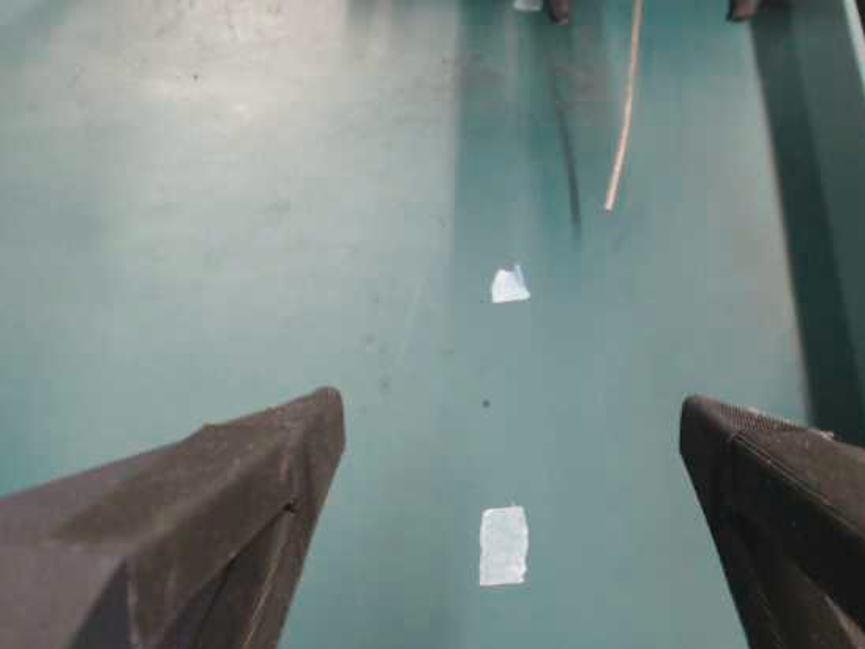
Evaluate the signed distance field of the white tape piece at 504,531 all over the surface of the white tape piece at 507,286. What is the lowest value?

58 mm

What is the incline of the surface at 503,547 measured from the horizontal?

1°

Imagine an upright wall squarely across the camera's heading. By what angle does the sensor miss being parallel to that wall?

52°

